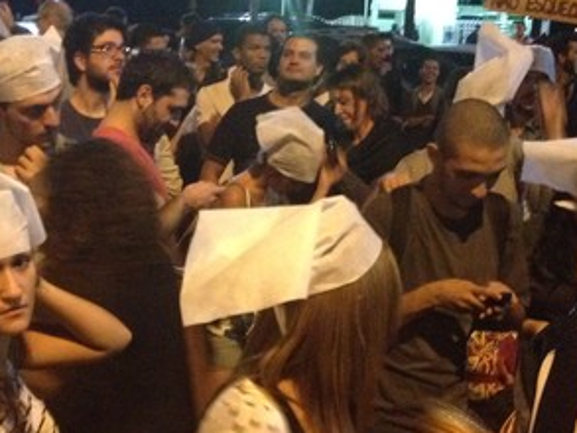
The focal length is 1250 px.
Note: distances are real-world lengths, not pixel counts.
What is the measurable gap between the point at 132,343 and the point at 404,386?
1313 millimetres

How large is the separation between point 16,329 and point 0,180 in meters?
0.41

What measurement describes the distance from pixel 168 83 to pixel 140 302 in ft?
8.63

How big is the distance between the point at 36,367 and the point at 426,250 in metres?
1.74

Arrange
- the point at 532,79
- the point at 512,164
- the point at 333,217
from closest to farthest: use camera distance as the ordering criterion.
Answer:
the point at 333,217 → the point at 512,164 → the point at 532,79

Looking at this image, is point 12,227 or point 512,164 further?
point 512,164

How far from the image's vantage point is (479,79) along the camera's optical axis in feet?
21.3

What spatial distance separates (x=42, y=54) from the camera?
17.2 ft

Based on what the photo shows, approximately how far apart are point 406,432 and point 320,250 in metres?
1.05

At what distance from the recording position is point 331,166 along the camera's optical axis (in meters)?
6.12

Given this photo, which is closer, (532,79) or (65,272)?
(65,272)

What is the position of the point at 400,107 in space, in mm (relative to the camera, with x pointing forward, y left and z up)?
(13512, -1187, 1163)

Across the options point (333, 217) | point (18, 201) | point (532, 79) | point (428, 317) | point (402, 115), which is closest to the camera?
point (333, 217)

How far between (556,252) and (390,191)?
2.75 feet

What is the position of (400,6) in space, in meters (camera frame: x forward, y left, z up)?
(44.03, -3.86, 7.27)

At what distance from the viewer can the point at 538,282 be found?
536cm

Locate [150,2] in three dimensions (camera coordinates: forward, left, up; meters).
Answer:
(50.73, 5.62, 8.71)

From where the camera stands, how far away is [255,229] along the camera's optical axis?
2766 mm

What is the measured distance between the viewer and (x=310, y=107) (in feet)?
25.3

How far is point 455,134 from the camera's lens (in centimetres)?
472

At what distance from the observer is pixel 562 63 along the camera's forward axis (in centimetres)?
1319

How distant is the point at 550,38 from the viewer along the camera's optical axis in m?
15.2

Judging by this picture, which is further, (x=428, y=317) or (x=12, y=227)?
(x=428, y=317)
